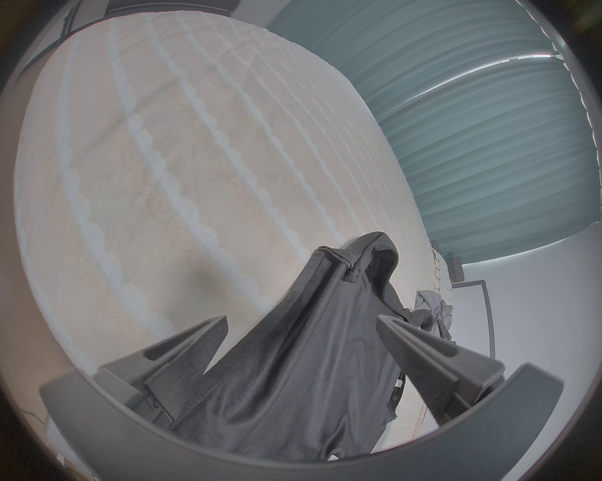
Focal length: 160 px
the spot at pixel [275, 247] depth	17.3 cm.
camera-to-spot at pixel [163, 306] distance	9.4 cm.
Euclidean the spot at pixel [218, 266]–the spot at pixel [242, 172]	10.3 cm.
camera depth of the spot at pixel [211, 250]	12.9 cm.
